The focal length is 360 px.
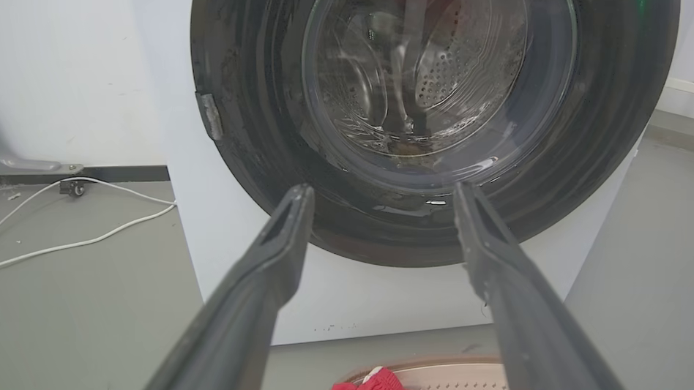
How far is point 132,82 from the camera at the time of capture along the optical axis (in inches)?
39.45

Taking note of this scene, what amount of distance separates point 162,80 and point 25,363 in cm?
61.7

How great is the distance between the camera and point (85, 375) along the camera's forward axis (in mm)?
652

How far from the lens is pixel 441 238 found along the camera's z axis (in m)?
0.488

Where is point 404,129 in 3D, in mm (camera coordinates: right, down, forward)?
(79, -90, 483)

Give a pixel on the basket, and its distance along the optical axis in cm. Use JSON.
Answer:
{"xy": [467, 388], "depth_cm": 48.7}

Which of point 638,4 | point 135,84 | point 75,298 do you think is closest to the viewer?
point 638,4

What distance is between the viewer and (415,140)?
0.491 meters

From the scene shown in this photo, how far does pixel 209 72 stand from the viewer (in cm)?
35.3

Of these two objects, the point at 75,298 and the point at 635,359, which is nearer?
the point at 635,359

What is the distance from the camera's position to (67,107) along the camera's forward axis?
3.382 ft

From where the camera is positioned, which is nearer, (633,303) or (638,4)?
(638,4)

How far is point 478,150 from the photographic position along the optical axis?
0.480 metres

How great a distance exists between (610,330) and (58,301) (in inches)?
43.34

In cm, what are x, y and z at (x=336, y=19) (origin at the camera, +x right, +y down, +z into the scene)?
(-1.1, -18.9, 37.9)

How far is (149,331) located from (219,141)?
1.668ft

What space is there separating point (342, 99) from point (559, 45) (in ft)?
0.864

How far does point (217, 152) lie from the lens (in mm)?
430
